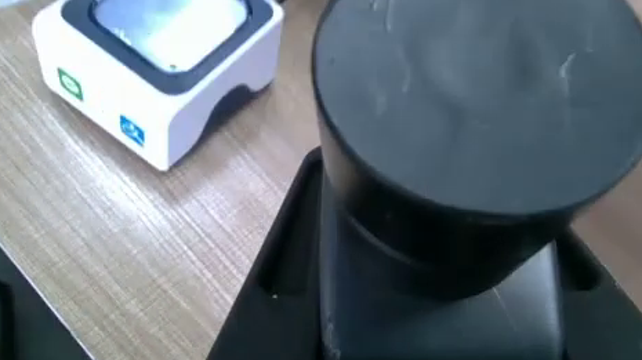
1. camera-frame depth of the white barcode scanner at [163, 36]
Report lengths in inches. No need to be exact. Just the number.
10
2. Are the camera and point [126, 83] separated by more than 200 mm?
yes
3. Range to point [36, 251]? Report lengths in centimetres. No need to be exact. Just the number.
25
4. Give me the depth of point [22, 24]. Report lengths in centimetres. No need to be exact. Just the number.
30
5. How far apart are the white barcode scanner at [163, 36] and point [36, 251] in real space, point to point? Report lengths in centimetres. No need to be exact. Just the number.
13
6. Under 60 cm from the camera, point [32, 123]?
yes
